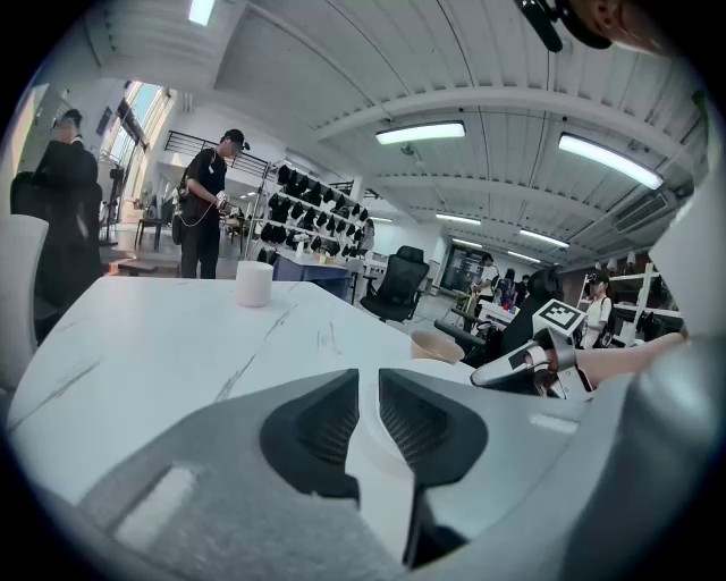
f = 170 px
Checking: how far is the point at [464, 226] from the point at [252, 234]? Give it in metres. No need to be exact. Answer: about 5.57 m
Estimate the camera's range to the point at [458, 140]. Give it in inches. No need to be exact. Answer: about 74 in
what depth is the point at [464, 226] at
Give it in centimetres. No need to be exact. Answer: about 481 cm
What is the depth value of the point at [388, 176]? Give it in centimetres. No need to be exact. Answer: about 385 cm
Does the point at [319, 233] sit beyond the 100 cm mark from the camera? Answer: yes
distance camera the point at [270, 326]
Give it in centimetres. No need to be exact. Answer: about 31 cm
